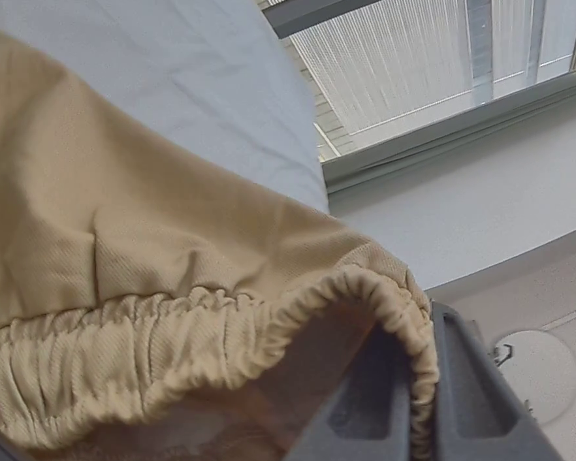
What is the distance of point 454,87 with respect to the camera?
1.60 metres

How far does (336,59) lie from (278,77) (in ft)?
1.47

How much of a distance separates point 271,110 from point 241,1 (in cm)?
37.7

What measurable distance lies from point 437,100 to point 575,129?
2.993 ft

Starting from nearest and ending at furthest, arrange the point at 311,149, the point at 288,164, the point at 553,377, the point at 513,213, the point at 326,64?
the point at 288,164
the point at 311,149
the point at 326,64
the point at 513,213
the point at 553,377

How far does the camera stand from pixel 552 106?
1.52 metres

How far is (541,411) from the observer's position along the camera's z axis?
177.8cm

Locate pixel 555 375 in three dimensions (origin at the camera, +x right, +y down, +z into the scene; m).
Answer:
(1.645, 1.118, 1.805)

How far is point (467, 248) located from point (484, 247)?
94 mm

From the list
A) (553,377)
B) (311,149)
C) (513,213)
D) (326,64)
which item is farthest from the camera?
(553,377)

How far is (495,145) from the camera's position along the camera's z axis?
1.70 metres

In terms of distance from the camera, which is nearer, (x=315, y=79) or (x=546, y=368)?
(x=315, y=79)

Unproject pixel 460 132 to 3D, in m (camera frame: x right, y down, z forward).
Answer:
(0.965, -0.535, 1.703)

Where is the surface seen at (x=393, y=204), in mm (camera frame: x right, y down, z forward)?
(605, -142, 1931)

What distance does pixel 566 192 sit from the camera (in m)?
1.46

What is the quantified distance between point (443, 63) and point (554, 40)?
2.409 ft

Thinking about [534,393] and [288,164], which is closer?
[288,164]

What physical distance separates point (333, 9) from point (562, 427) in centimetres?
285.2

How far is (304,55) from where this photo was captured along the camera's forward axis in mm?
1379

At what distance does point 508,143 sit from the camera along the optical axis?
1666 millimetres

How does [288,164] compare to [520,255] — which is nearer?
[288,164]

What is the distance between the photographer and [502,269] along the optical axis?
1.73m

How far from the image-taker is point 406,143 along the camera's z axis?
178.1 cm
